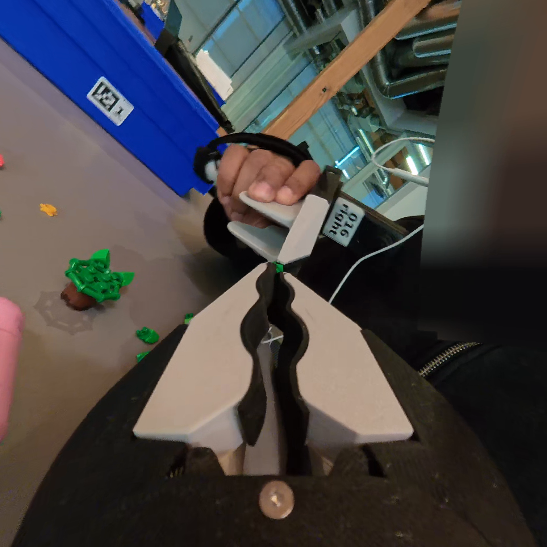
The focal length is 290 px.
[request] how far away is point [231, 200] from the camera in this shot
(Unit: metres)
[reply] 0.238 metres
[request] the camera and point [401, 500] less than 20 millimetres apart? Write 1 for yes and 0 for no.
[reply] 0
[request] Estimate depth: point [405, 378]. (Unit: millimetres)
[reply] 75 millimetres
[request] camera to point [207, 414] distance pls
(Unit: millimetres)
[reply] 66 millimetres
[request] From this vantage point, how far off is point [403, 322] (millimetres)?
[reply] 259 millimetres
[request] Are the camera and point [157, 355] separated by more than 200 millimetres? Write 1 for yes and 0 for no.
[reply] 0
